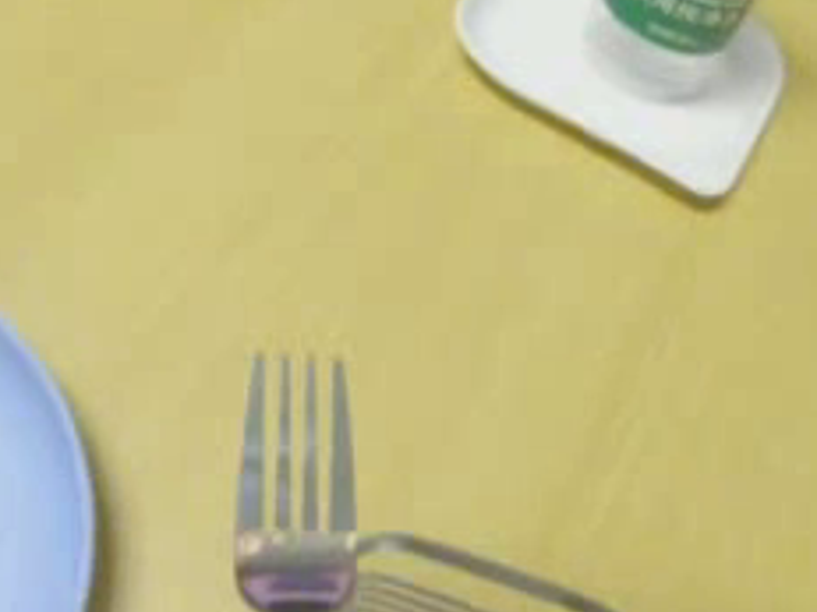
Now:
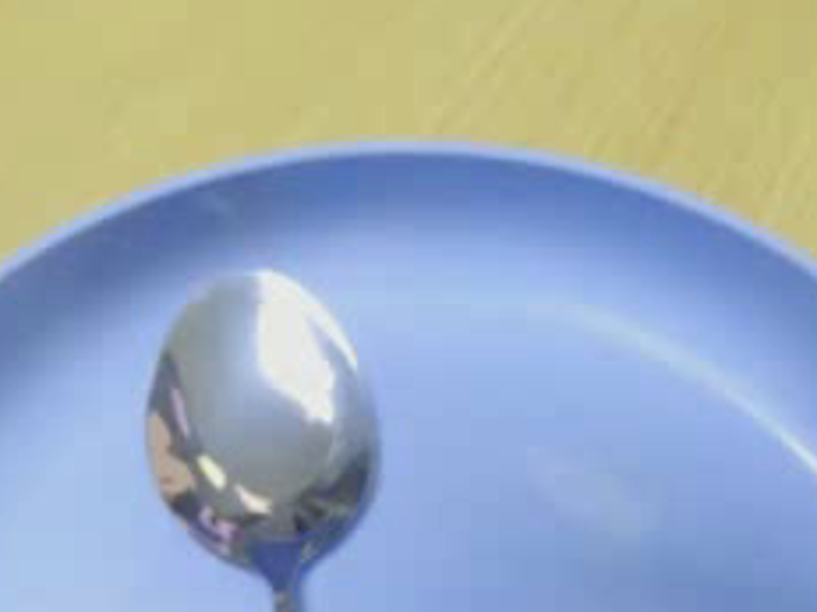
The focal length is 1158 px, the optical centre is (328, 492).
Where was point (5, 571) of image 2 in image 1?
out of view
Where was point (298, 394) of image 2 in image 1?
out of view
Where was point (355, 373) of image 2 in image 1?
out of view
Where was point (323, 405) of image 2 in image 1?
out of view
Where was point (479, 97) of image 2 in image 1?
out of view
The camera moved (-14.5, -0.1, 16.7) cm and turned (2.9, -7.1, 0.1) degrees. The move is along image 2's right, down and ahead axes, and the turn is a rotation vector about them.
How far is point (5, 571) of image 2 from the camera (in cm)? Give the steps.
Same point in image 1: out of view, so can't triangulate
Depth by eye ≈ 18.9 cm
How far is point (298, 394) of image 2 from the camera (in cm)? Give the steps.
Same point in image 1: out of view, so can't triangulate
Depth by eye ≈ 19.5 cm
